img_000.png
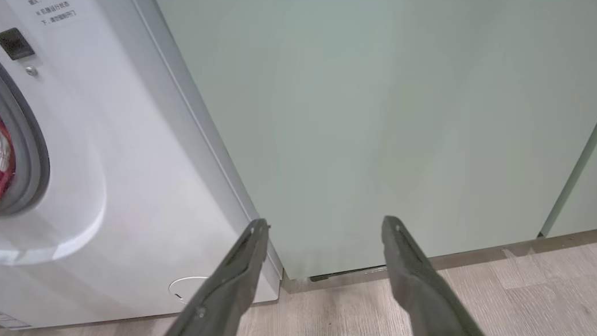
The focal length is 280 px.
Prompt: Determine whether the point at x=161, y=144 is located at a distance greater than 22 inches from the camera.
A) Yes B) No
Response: B

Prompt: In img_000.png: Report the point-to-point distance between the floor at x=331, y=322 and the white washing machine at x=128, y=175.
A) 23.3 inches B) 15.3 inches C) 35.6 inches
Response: B

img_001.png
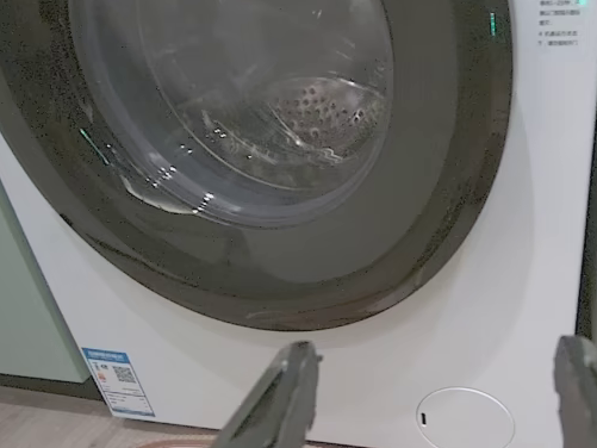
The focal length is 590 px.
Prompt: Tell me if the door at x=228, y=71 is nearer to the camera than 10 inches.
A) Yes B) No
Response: B

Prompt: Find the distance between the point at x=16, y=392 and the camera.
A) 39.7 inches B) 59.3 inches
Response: A

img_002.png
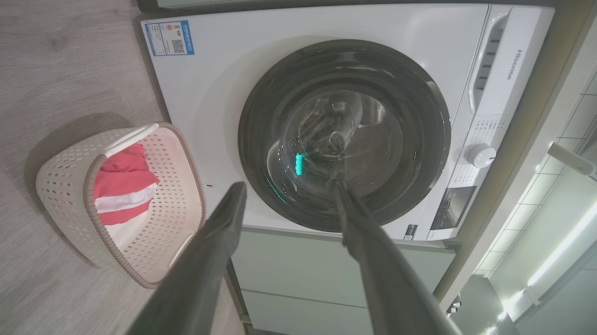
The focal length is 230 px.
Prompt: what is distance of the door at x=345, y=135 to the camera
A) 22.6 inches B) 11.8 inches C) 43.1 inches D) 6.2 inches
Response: A

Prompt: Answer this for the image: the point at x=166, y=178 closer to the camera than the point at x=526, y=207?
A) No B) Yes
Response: B

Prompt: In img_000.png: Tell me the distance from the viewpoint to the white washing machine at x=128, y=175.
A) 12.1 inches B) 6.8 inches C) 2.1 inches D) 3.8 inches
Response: A

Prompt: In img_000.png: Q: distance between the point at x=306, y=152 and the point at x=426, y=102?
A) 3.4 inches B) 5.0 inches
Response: B

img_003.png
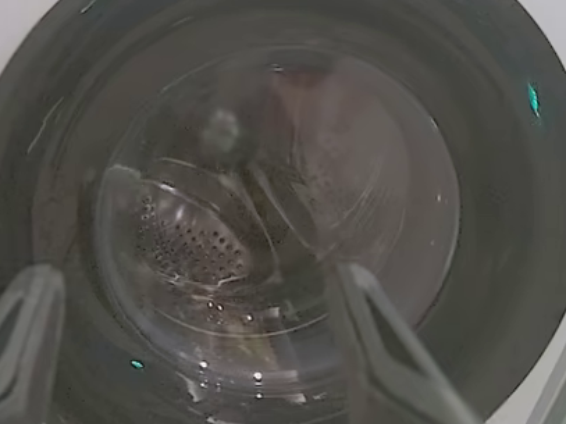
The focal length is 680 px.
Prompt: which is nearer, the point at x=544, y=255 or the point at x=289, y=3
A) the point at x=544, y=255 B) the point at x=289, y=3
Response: B

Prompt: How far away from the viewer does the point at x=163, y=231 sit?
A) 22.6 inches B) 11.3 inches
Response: A

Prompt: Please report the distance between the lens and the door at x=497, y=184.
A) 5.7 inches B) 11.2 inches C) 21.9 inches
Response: C

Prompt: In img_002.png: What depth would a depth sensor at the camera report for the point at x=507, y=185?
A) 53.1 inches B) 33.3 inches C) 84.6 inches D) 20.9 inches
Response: D

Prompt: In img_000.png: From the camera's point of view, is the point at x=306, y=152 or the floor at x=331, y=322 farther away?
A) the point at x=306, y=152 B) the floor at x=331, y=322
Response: B

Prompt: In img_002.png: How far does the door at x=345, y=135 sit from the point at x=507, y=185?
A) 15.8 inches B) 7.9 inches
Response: A

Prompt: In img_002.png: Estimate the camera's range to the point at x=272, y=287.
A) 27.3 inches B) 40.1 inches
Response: B

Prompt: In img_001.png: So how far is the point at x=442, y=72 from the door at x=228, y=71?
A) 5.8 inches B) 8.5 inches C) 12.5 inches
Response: B

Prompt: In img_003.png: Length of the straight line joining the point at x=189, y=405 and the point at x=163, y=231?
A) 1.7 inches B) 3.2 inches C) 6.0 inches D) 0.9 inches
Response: C

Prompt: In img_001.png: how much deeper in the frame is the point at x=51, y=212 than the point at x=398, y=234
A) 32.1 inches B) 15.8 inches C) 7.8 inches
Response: C

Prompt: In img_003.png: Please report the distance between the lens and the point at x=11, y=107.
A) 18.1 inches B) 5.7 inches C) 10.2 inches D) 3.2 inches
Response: A

